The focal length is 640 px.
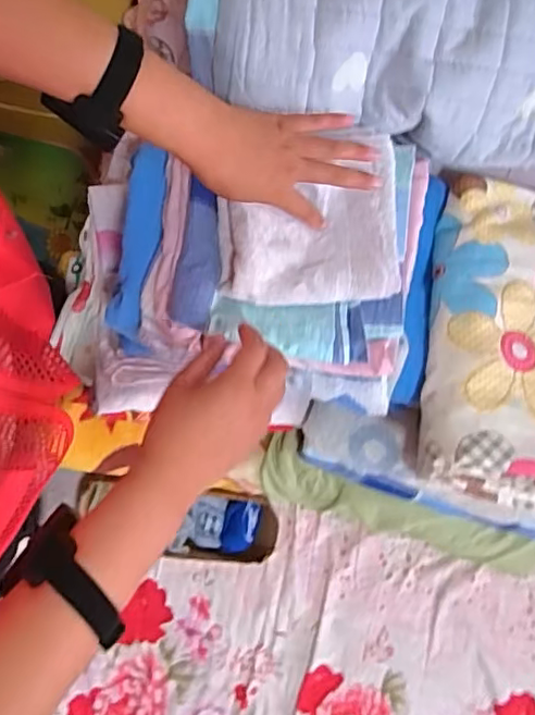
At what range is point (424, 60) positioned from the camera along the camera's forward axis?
0.581 metres

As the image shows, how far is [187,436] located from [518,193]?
1.527ft

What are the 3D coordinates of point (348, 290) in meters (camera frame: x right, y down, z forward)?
(0.073, -0.068, 0.599)

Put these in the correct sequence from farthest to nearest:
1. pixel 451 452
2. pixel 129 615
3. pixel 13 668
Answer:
pixel 129 615
pixel 451 452
pixel 13 668

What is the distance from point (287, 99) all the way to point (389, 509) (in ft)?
1.798

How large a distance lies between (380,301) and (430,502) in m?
0.358

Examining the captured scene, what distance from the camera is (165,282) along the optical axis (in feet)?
1.939

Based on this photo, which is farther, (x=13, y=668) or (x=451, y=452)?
(x=451, y=452)

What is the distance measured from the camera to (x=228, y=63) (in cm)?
57.1

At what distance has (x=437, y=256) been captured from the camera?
0.687 metres

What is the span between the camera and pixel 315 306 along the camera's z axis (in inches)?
24.16

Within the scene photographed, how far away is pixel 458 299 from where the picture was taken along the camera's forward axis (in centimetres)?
65.1

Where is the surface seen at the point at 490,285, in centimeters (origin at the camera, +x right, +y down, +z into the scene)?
(22.3, -7.9, 66.1)

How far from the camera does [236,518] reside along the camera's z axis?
3.042ft

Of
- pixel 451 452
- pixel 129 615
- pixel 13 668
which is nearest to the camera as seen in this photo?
pixel 13 668

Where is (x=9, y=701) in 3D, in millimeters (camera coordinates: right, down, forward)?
(-149, 191, 380)

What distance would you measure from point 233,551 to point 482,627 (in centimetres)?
38.2

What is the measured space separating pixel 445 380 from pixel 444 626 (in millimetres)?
510

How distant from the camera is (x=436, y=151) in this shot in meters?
0.656

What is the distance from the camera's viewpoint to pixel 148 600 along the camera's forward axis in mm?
955

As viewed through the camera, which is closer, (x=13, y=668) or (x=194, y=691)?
(x=13, y=668)

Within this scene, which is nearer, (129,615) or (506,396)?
(506,396)

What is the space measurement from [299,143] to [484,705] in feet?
2.828
